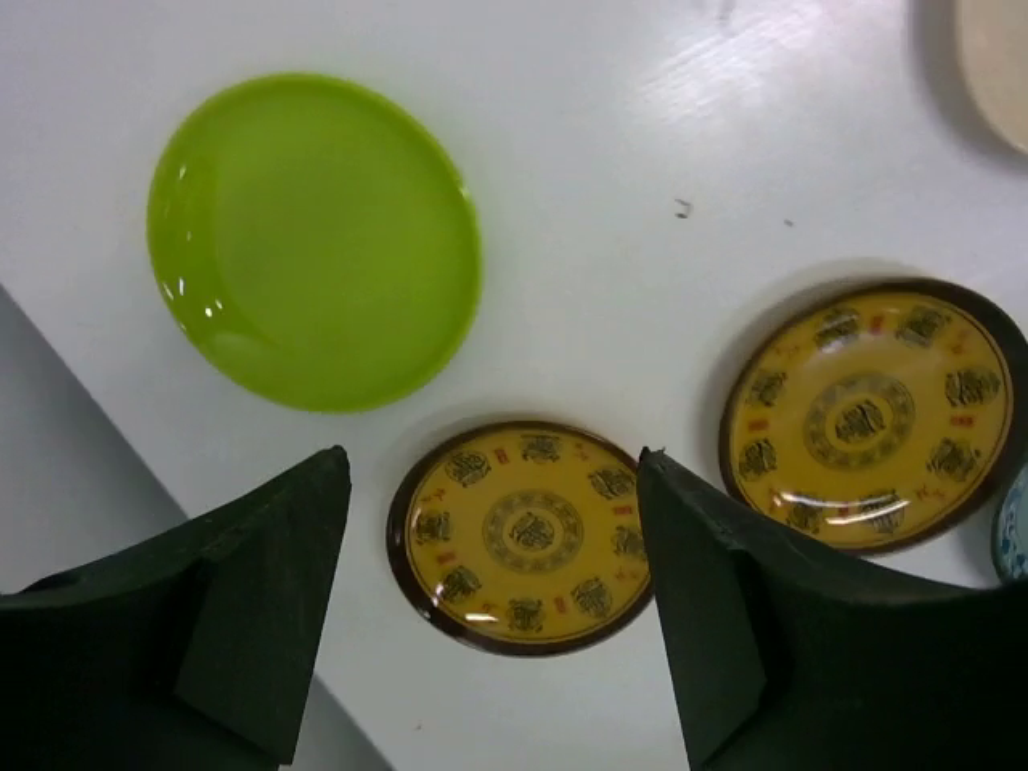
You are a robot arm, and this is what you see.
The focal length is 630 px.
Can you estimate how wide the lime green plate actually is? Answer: 5.8 in
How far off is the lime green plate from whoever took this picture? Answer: 11.3 in
